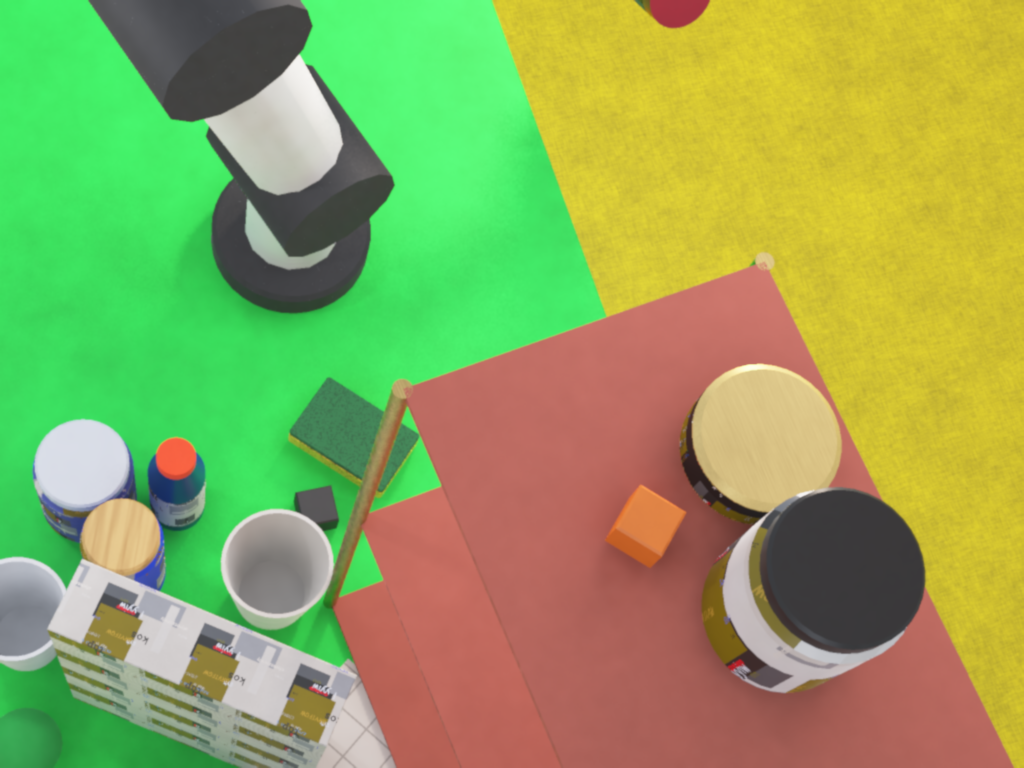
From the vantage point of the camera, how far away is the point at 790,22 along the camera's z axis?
8.119ft

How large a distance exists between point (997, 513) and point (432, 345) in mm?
1024

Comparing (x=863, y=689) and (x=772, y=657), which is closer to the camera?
(x=772, y=657)

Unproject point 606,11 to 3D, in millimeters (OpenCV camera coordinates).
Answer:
(132, -520, 2428)

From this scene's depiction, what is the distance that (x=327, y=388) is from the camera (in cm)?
150.5

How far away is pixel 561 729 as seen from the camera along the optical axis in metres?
0.912

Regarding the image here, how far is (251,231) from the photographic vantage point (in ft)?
4.928

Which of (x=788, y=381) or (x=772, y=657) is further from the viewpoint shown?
(x=788, y=381)

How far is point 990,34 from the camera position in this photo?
2527 millimetres

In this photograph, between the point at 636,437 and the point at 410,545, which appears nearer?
the point at 636,437

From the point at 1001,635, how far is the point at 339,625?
1.086m

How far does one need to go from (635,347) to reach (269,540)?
531mm

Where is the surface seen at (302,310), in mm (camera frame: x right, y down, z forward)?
(-186, -65, 1542)

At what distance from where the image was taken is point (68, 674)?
129.8 cm

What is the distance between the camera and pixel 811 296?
233.5 cm

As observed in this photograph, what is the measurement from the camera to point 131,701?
1.302 m

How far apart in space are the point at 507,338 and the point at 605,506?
2.073 ft
